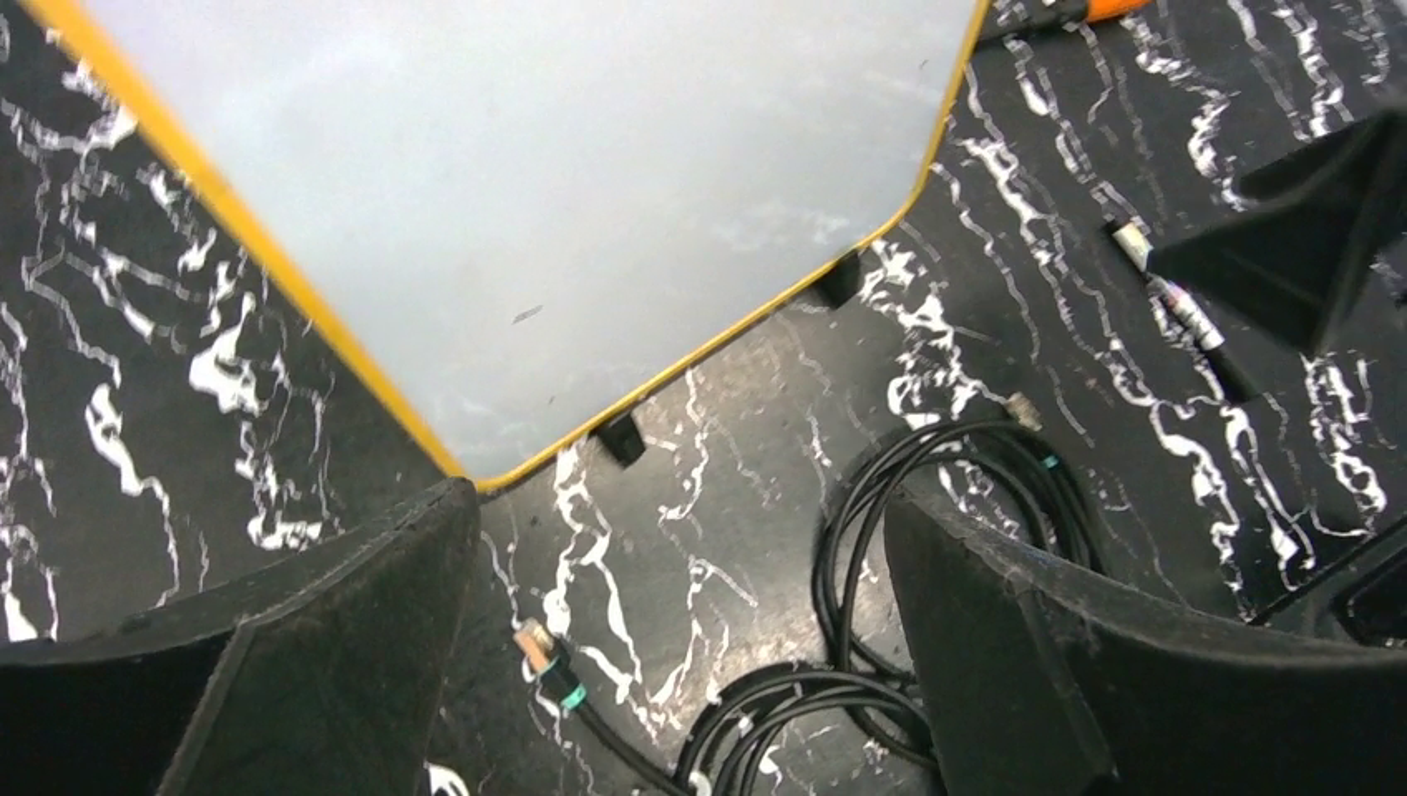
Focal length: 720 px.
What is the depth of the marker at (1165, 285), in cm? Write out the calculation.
Physical span ≈ 13.8 cm
Opposite edges: (1118, 220), (1248, 400)
Span in pixels = √((1248 - 1118)² + (400 - 220)²) = 222 px
Depth = focal length × physical span / span in pixels = 720 × 13.8 / 222 = 44.8 cm
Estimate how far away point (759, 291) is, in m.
0.351
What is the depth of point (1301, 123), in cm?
49.8
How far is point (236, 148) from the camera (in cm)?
14.9
